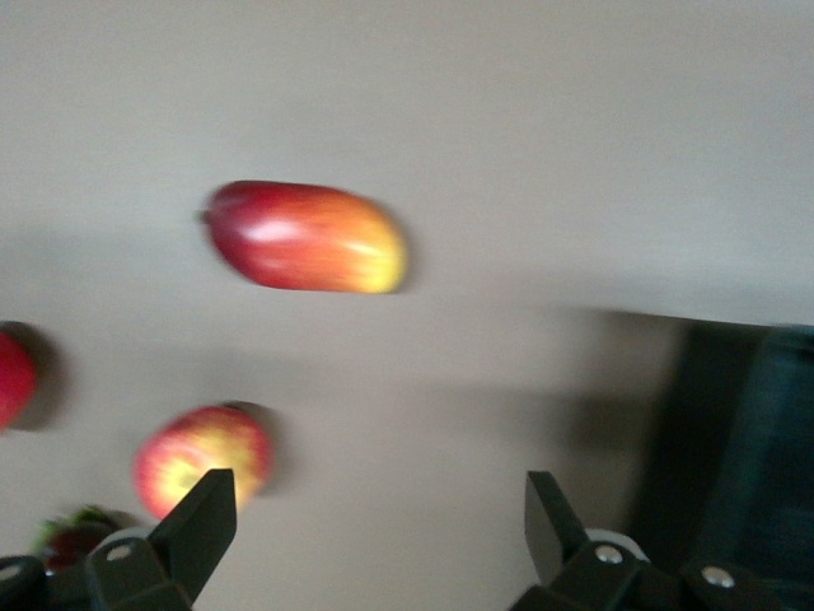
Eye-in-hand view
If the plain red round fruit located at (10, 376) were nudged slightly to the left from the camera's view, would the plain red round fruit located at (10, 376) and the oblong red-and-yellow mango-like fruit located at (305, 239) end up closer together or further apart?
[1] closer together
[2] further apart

2

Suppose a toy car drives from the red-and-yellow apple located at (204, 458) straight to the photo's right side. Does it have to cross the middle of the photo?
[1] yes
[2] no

1

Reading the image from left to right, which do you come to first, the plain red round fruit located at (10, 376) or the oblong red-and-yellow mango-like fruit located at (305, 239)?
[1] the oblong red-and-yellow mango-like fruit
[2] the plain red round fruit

2

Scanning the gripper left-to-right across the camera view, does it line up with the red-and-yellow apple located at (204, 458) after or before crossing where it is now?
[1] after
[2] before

2

